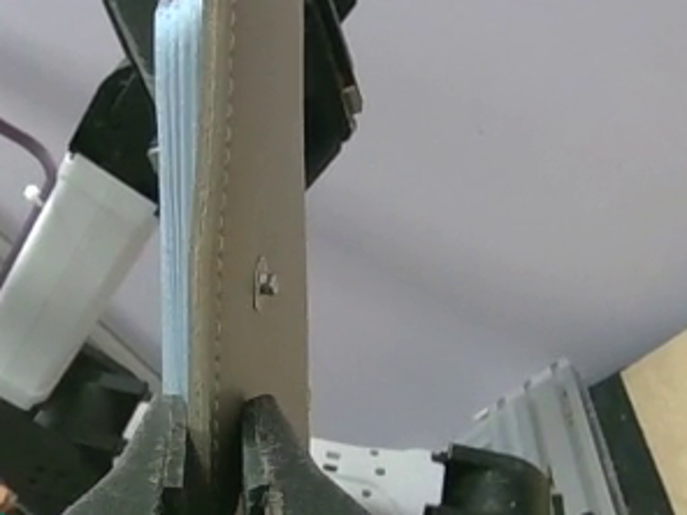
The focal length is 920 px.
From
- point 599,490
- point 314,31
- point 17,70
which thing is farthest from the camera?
point 17,70

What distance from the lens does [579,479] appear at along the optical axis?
2.348ft

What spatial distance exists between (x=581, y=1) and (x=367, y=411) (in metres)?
0.409

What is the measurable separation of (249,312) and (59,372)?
1.309 feet

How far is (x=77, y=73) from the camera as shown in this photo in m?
0.738

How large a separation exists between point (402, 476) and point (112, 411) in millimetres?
182

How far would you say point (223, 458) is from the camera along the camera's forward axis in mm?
132

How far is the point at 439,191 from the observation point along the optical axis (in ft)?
2.513

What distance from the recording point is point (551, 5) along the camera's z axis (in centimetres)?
69.0

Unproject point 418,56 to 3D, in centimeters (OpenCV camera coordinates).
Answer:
(5.5, -15.1, 71.4)

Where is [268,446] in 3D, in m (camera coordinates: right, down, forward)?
(-0.010, 0.024, 0.114)

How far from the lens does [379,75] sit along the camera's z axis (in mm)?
723

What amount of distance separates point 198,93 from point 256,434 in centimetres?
5.3

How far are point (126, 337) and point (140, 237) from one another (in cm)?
45.2

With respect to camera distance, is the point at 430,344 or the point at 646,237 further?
the point at 430,344

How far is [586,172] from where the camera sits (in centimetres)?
74.9

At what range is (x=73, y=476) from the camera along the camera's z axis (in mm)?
531

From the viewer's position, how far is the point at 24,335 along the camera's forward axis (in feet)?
1.613

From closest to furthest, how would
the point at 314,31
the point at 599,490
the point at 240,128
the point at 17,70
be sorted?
1. the point at 240,128
2. the point at 314,31
3. the point at 599,490
4. the point at 17,70

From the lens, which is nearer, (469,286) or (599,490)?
(599,490)

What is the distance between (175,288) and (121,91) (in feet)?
0.925

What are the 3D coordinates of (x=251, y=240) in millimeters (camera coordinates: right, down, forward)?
(-15, -3, 146)

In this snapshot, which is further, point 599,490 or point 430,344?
point 430,344
